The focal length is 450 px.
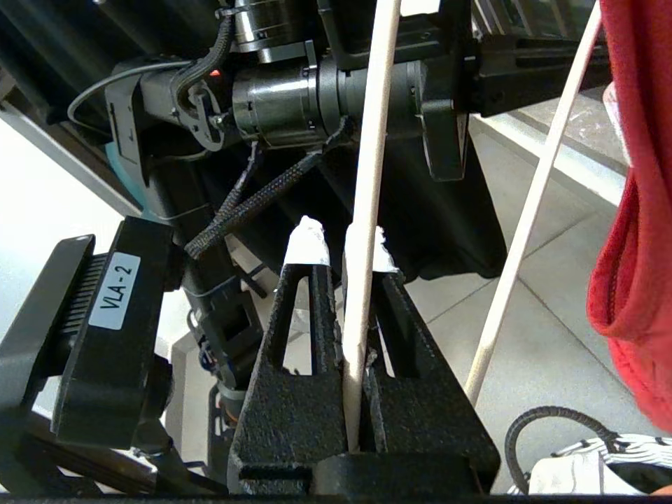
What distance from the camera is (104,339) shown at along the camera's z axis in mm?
141

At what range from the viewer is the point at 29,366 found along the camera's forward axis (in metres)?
0.128

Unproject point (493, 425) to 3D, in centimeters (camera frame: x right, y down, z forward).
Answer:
(32.4, 36.0, 96.6)

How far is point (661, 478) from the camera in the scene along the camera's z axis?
0.495 metres

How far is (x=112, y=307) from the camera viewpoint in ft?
0.501

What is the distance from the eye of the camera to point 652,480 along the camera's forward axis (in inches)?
19.61

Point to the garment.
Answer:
(664, 211)

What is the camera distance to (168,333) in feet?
6.363

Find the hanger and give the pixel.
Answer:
(368, 175)

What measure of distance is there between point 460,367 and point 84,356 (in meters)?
1.075

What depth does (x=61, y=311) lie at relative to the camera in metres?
0.151

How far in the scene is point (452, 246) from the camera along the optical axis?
58.7cm

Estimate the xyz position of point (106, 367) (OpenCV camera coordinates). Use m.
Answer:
(-0.071, 0.036, 0.133)

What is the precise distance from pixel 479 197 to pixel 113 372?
0.483 metres
